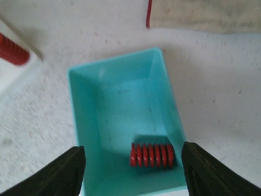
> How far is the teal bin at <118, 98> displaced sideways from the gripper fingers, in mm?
19 mm to the left
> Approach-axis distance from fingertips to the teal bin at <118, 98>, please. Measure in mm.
137 mm
